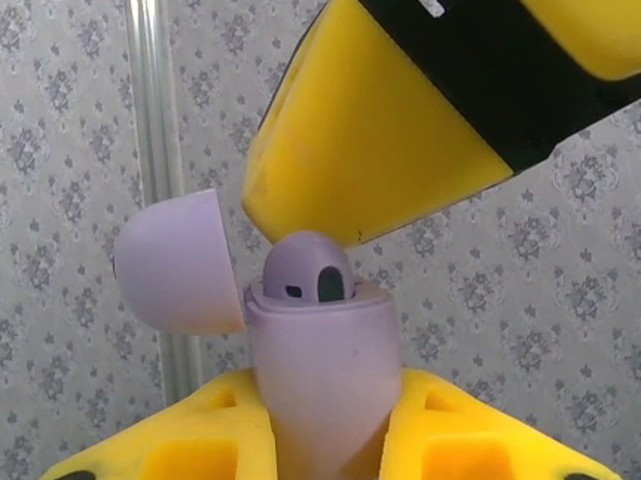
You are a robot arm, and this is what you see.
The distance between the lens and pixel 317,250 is 8 cm.
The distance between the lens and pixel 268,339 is 8 cm.
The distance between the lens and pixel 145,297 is 8 cm.
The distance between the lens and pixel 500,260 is 66 cm.
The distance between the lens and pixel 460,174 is 13 cm.
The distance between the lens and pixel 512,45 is 13 cm.
